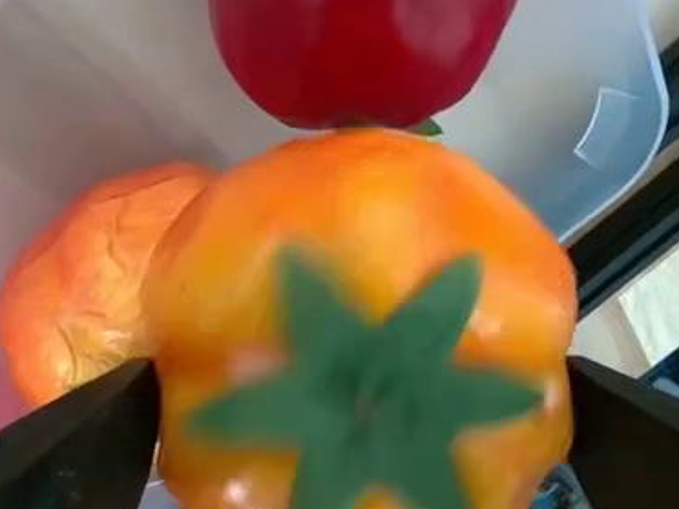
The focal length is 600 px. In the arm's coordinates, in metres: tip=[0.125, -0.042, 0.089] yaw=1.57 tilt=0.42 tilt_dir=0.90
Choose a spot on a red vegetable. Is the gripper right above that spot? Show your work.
Red vegetable: at (364, 26)
Where the gripper would land: (233, 174)
Gap right in the image ≈ 0.012 m
Gap up in the image ≈ 0.055 m
Image right, in the arm's axes = (cos(yaw), sin(yaw)) = (cos(1.57), sin(1.57)) = (0.001, 1.000)
Image up, in the arm's axes = (-sin(yaw), cos(yaw)) = (-1.000, 0.001)
Move = gap right × image right + gap up × image up = 0.012 × (0.001, 1.000) + 0.055 × (-1.000, 0.001) = (-0.055, 0.012) m
New position = tip + move = (0.125, -0.042) + (-0.055, 0.012) = (0.070, -0.030) m
Distance to move = √((-0.055)² + 0.012²) = 0.056 m
Lined up (within 0.02 m)? 0.056 ≥ 0.02, so no
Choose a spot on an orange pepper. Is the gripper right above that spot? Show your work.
Orange pepper: at (362, 354)
Where the gripper would land: (233, 174)
Gap right in the image ≈ -0.008 m (measured in the arm's xy plane; from this camera angle, the point appears right of the landing spot)
Gap up in the image ≈ 0.023 m (measured in the arm's xy plane; from this camera angle, the point appears below the landing spot)
Image right, in the arm's axes = (cos(yaw), sin(yaw)) = (cos(1.57), sin(1.57)) = (0.001, 1.000)
Image up, in the arm's axes = (-sin(yaw), cos(yaw)) = (-1.000, 0.001)
Move = gap right × image right + gap up × image up = -0.008 × (0.001, 1.000) + 0.023 × (-1.000, 0.001) = (-0.023, -0.008) m
New position = tip + move = (0.125, -0.042) + (-0.023, -0.008) = (0.102, -0.050) m
Distance to move = √((-0.023)² + (-0.008)²) = 0.024 m
Lined up (within 0.02 m)? 0.024 ≥ 0.02, so no
